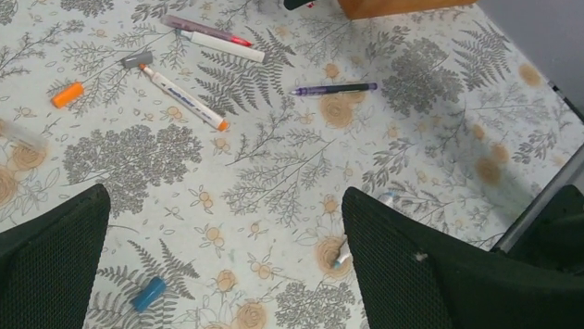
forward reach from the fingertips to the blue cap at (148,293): 1.4 inches
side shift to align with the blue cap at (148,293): 2.7 inches left
